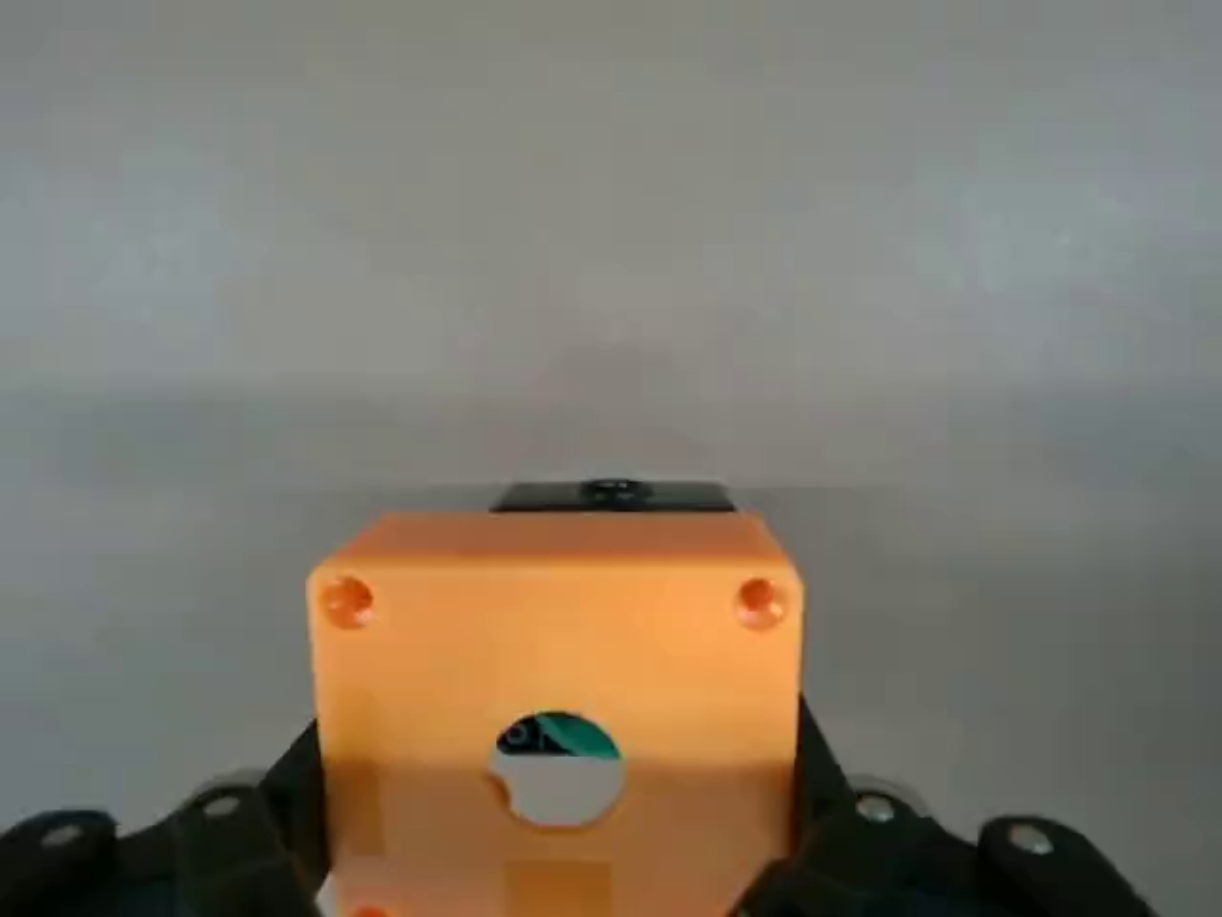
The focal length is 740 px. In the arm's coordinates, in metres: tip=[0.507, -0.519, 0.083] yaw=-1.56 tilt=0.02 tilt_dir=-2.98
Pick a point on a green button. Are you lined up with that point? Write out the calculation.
Green button: pixel (558, 738)
Going straight down, the gripper lands at: (575, 709)
Error right in the picture ≈ -0.003 m
Error up in the picture ≈ -0.004 m
Picture right, in the arm's axes = (cos(yaw), sin(yaw)) = (cos(-1.56), sin(-1.56)) = (0.011, -1.000)
Picture up, in the arm's axes = (-sin(yaw), cos(yaw)) = (1.000, 0.011)
Move = error right × picture right + error up × picture up = -0.003 × (0.011, -1.000) + (-0.004) × (1.000, 0.011) = (-0.004, 0.003) m
Target = tip + move = (0.507, -0.519) + (-0.004, 0.003) = (0.503, -0.516) m
Distance to move = √((-0.004)² + 0.003²) = 0.005 m
Lined up (within 0.02 m)? 0.005 < 0.02, so yes
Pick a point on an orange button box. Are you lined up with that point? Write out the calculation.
Orange button box: pixel (556, 660)
Going straight down, the gripper lands at: (575, 709)
Error right in the picture ≈ 0.000 m
Error up in the picture ≈ 0.027 m
Picture right, in the arm's axes = (cos(yaw), sin(yaw)) = (cos(-1.56), sin(-1.56)) = (0.011, -1.000)
Picture up, in the arm's axes = (-sin(yaw), cos(yaw)) = (1.000, 0.011)
Move = error right × picture right + error up × picture up = 0.000 × (0.011, -1.000) + 0.027 × (1.000, 0.011) = (0.027, 0.000) m
Target = tip + move = (0.507, -0.519) + (0.027, 0.000) = (0.534, -0.519) m
Distance to move = √(0.027² + 0.000²) = 0.027 m
Lined up (within 0.02 m)? 0.027 ≥ 0.02, so no
